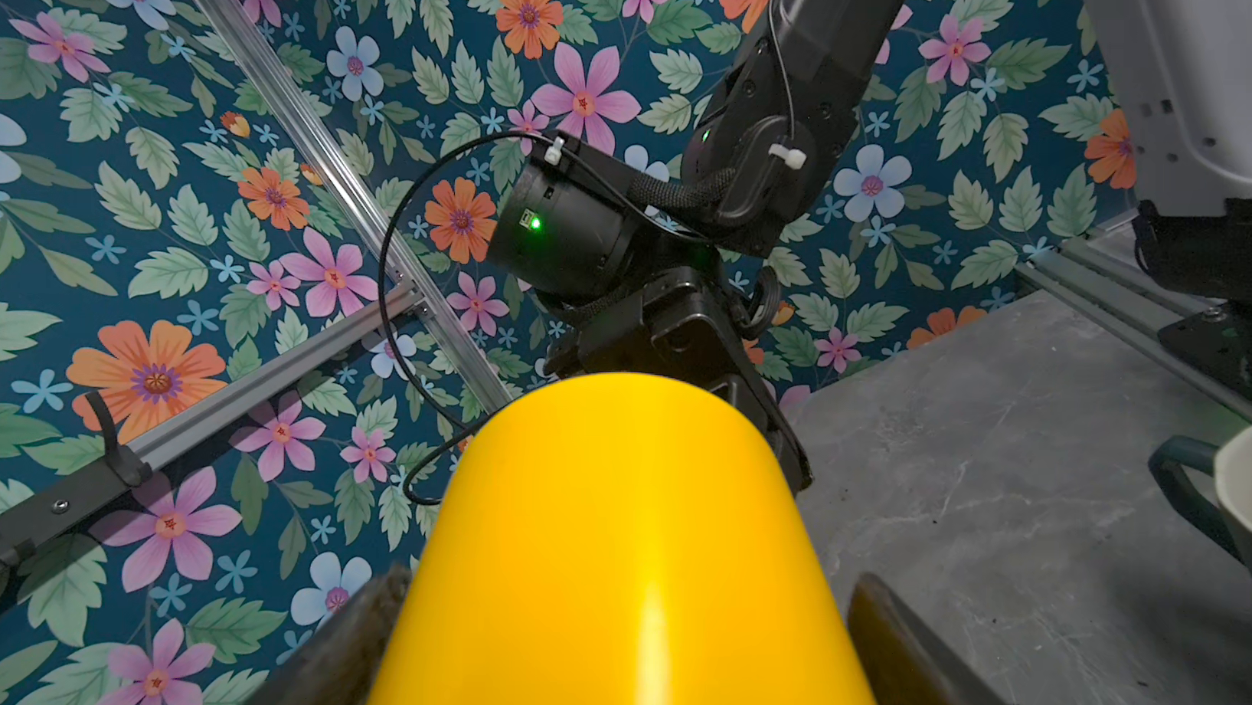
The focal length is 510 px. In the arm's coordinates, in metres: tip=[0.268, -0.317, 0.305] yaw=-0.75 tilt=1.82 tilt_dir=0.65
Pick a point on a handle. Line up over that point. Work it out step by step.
Handle: at (1181, 452)
Spot straight below the gripper: (623, 610)
Error right in the image: about 0.206 m
Error up in the image: about 0.150 m
Image right, in the arm's axes = (cos(yaw), sin(yaw)) = (cos(-0.75), sin(-0.75)) = (0.732, -0.682)
Image up, in the arm's axes = (-sin(yaw), cos(yaw)) = (0.682, 0.732)
Move = error right * image right + error up * image up = 0.206 * (0.732, -0.682) + 0.150 * (0.682, 0.732) = (0.253, -0.031) m
Target = tip + move = (0.268, -0.317) + (0.253, -0.031) = (0.521, -0.348) m
Distance to move = sqrt(0.253^2 + (-0.031)^2) = 0.255 m
Lined up before moving (within 0.02 m)? 0.255 >= 0.02, so no
